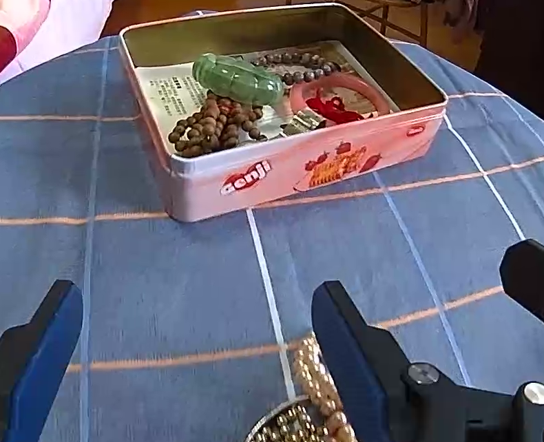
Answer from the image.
### What's the distance to point (306, 38) from the camera position?
Point (306, 38) sits about 35.5 cm away.

### Find a glossy metal tin and give the pixel.
(300, 171)

### Give me the range from the camera to point (413, 90).
It's roughly 29.8 cm from the lens.

